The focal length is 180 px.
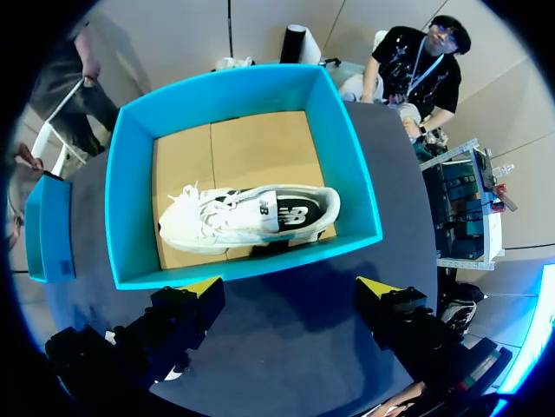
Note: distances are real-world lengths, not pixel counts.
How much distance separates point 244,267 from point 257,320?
17.5cm

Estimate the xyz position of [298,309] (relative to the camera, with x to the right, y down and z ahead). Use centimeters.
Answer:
(1.8, 18.7, 32.1)

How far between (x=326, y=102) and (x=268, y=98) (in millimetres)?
118

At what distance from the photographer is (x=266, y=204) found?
22.6 cm

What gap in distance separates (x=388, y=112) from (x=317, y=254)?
495 millimetres

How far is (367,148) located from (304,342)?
0.460 meters

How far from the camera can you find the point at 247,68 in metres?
0.216

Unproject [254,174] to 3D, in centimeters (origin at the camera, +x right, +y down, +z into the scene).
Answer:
(-6.7, -7.5, 33.7)

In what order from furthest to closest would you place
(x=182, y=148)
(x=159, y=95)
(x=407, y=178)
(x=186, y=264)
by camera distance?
(x=407, y=178), (x=182, y=148), (x=186, y=264), (x=159, y=95)

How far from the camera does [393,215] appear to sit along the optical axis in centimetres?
38.1

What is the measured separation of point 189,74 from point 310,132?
1.461 m

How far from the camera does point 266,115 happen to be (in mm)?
353

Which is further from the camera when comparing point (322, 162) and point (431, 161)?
point (431, 161)

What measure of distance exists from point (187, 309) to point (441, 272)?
1639mm

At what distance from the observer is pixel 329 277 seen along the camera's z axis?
0.338 m

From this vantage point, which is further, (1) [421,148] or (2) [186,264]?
(1) [421,148]

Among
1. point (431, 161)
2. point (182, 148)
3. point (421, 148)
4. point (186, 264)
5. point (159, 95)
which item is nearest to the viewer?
point (159, 95)

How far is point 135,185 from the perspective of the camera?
0.779 feet

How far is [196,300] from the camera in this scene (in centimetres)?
7.2

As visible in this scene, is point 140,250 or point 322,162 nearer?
point 140,250

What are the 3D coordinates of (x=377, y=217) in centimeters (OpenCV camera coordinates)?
(11.4, 0.5, 21.7)

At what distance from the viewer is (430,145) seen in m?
1.171

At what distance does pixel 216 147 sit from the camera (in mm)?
329
